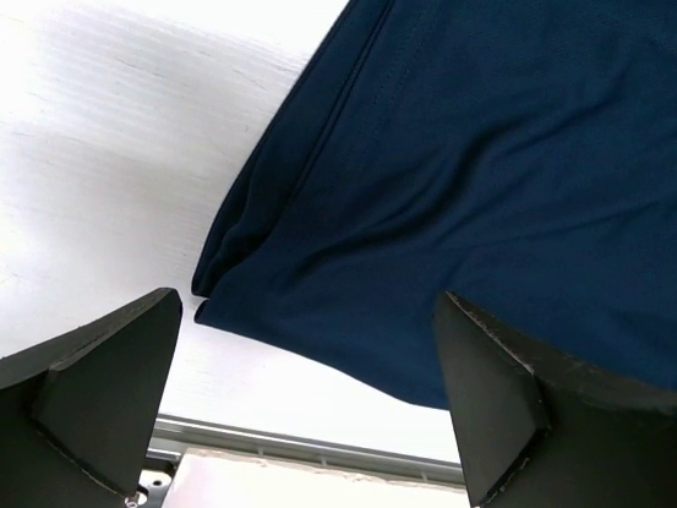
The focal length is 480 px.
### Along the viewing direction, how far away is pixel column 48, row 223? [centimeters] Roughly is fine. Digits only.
24

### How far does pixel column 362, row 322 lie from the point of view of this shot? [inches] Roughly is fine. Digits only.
11

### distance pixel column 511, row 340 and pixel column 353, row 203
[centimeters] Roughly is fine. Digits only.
15

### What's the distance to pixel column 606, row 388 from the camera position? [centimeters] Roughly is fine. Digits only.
8

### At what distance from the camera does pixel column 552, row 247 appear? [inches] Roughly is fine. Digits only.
11

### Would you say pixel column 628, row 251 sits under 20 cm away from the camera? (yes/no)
No.

